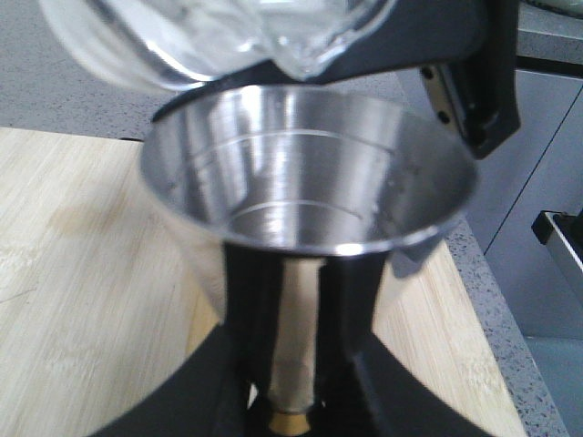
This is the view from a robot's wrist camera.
camera depth of the point at x=200, y=319 ... 187 mm.
depth to the point at x=465, y=137 ... 129 mm.
depth reading for the point at x=260, y=309 ... 64 mm.
camera depth of the point at x=416, y=218 ... 106 mm.
